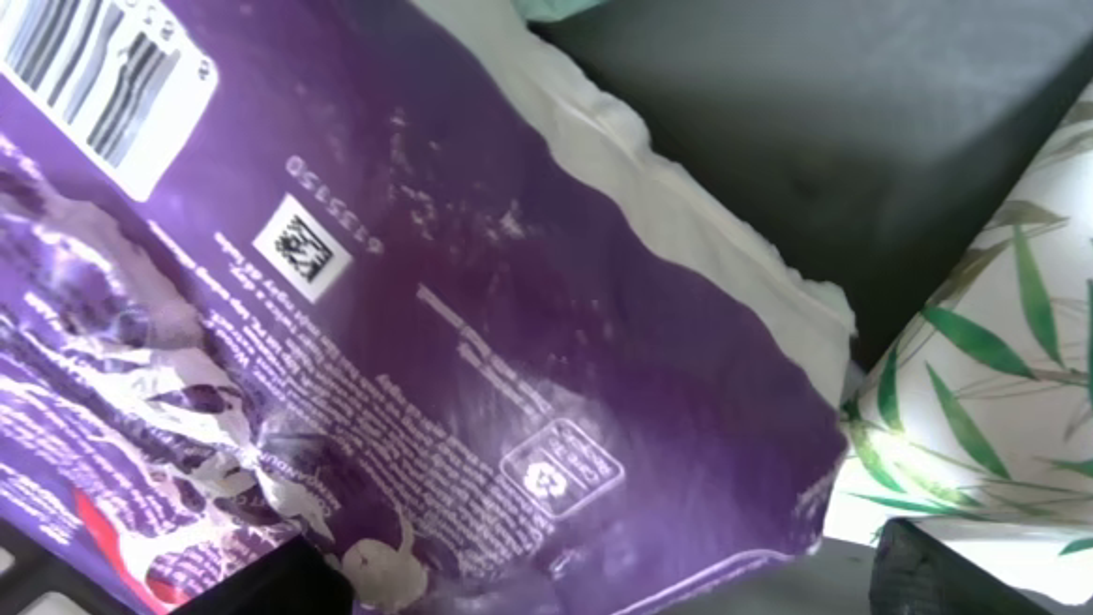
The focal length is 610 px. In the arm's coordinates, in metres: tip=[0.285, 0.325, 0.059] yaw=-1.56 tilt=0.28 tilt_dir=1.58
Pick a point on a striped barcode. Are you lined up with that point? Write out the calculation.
Striped barcode: at (104, 75)
Spot straight below the gripper: (596, 555)
Offset right in the image ≈ -0.049 m
Offset up in the image ≈ 0.069 m
Image right, in the arm's axes = (cos(yaw), sin(yaw)) = (cos(-1.56), sin(-1.56)) = (0.011, -1.000)
Image up, in the arm's axes = (-sin(yaw), cos(yaw)) = (1.000, 0.011)
Move = offset right × image right + offset up × image up = -0.049 × (0.011, -1.000) + 0.069 × (1.000, 0.011) = (0.068, 0.050) m
Goal = tip + move = (0.285, 0.325) + (0.068, 0.050) = (0.353, 0.375) m
Length of the move = √(0.068² + 0.050²) = 0.084 m
Lined up (within 0.02 m)? 0.084 ≥ 0.02, so no
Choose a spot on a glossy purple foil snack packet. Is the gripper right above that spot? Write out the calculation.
Glossy purple foil snack packet: at (469, 338)
Spot straight below the gripper: (596, 555)
Offset right in the image ≈ -0.012 m
Offset up in the image ≈ 0.042 m
Image right, in the arm's axes = (cos(yaw), sin(yaw)) = (cos(-1.56), sin(-1.56)) = (0.011, -1.000)
Image up, in the arm's axes = (-sin(yaw), cos(yaw)) = (1.000, 0.011)
Move = offset right × image right + offset up × image up = -0.012 × (0.011, -1.000) + 0.042 × (1.000, 0.011) = (0.042, 0.012) m
Goal = tip + move = (0.285, 0.325) + (0.042, 0.012) = (0.327, 0.337) m
Length of the move = √(0.042² + 0.012²) = 0.044 m
Lined up (within 0.02 m)? 0.044 ≥ 0.02, so no
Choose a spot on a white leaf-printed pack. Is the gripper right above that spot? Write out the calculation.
White leaf-printed pack: at (1050, 375)
Spot straight below the gripper: (596, 555)
Offset right in the image ≈ 0.055 m
Offset up in the image ≈ 0.035 m
Image right, in the arm's axes = (cos(yaw), sin(yaw)) = (cos(-1.56), sin(-1.56)) = (0.011, -1.000)
Image up, in the arm's axes = (-sin(yaw), cos(yaw)) = (1.000, 0.011)
Move = offset right × image right + offset up × image up = 0.055 × (0.011, -1.000) + 0.035 × (1.000, 0.011) = (0.036, -0.055) m
Goal = tip + move = (0.285, 0.325) + (0.036, -0.055) = (0.321, 0.270) m
Length of the move = √(0.036² + (-0.055)²) = 0.066 m
Lined up (within 0.02 m)? 0.066 ≥ 0.02, so no
